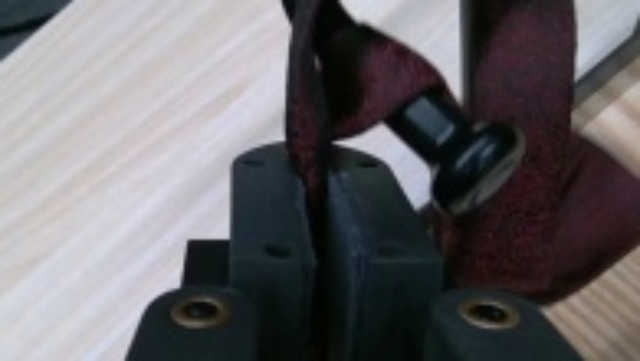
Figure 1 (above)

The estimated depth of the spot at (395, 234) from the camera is 8.8 centimeters.
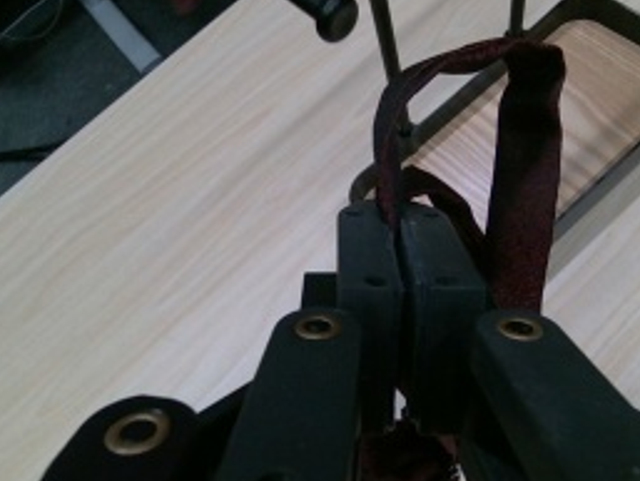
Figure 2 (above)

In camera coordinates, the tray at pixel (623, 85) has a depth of 30.5 centimeters.
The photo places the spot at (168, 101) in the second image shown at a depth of 42.5 centimeters.
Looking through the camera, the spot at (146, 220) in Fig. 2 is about 38.1 centimeters away.
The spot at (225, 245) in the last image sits 35.2 centimeters from the camera.
